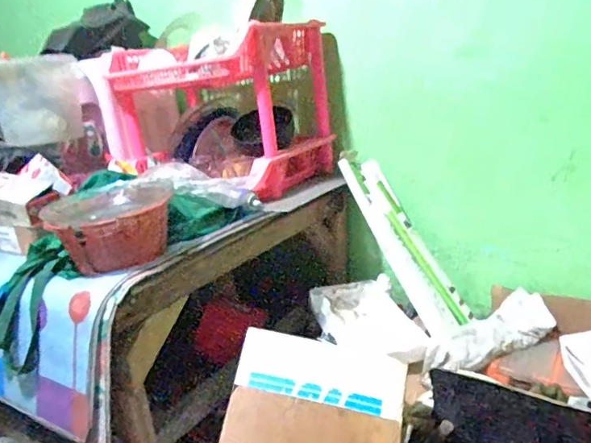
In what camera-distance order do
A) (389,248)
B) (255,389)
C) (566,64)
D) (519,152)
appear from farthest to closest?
(389,248)
(519,152)
(566,64)
(255,389)

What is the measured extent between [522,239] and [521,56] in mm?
370

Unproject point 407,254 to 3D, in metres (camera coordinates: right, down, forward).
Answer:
(0.251, 0.075, 1.132)

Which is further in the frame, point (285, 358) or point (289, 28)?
point (289, 28)

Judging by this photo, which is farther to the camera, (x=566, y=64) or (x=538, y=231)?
(x=538, y=231)

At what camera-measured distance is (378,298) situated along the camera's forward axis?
1.198 metres

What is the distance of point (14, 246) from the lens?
0.976 meters

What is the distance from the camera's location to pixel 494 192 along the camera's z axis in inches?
42.38

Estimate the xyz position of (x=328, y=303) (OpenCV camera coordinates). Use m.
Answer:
(0.077, 0.191, 1.175)

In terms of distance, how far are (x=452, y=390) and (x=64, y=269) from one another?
2.242 ft

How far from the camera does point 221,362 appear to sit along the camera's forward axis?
1.063 metres

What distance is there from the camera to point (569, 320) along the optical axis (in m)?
1.022

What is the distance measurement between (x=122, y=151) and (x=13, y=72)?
0.966ft

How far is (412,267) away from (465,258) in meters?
0.132

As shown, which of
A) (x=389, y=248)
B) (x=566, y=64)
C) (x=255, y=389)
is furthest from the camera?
(x=389, y=248)

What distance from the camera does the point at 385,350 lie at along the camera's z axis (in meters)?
1.070

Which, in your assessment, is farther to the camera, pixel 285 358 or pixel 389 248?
pixel 389 248

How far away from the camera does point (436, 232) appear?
1.183m

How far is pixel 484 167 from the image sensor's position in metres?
1.076

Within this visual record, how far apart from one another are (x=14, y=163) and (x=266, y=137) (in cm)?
57.1

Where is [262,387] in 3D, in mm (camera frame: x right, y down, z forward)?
(-52, 263, 793)

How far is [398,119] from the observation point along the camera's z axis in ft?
3.759

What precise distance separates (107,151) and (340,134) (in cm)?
59.4
